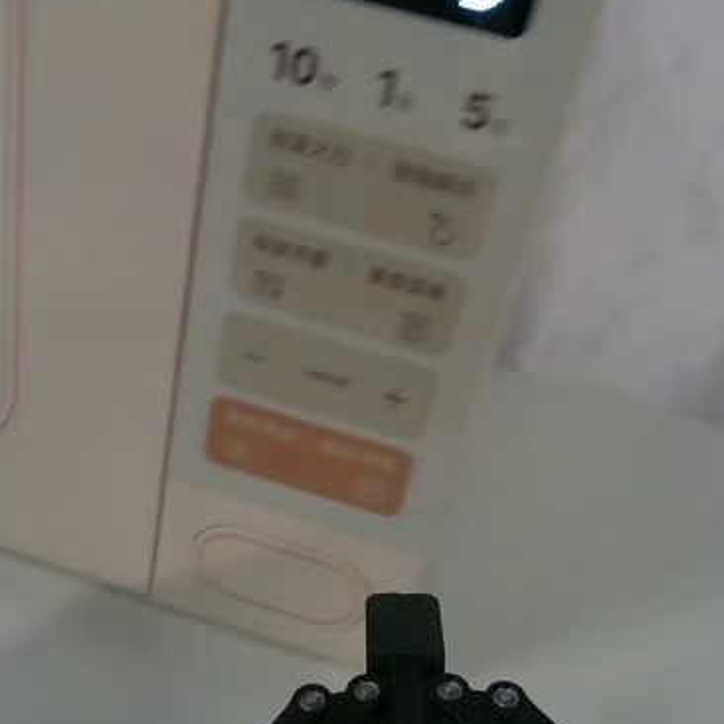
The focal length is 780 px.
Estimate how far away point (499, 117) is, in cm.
17.1
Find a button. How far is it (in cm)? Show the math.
Position in the image: (361, 388)
Endpoints: (221, 346), (430, 408)
Span in pixels = √((430 - 221)² + (408 - 346)²) = 218 px
Actual span ≈ 5.8 cm
Distance = focal length · actual span / span in pixels = 780 · 5.8 / 218 = 20.8 cm
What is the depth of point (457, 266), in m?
0.187
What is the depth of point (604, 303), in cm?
54.1
